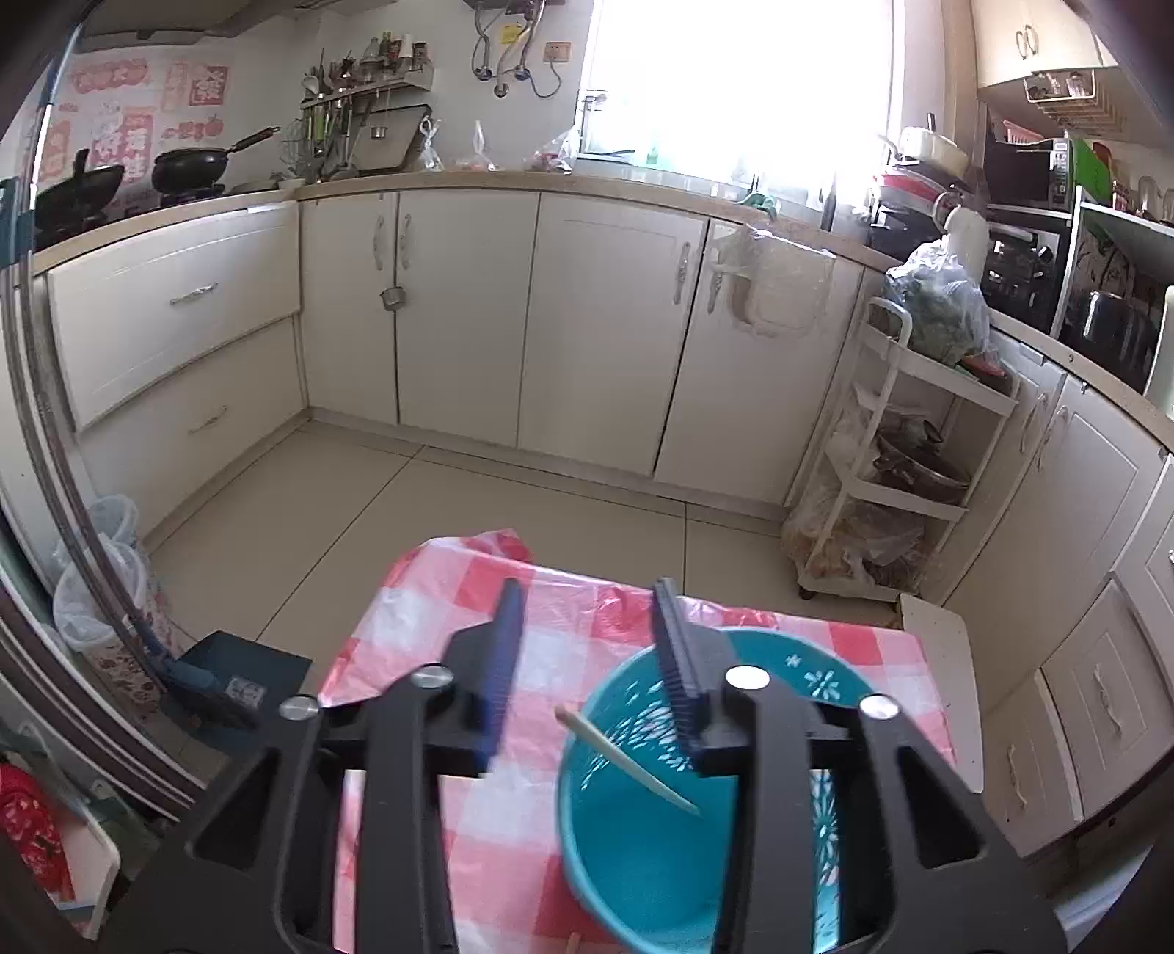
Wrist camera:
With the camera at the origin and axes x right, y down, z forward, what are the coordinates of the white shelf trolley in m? (0.673, 0.038, 0.763)
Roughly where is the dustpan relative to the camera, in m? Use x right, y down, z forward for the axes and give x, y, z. (-0.624, 0.363, 0.570)
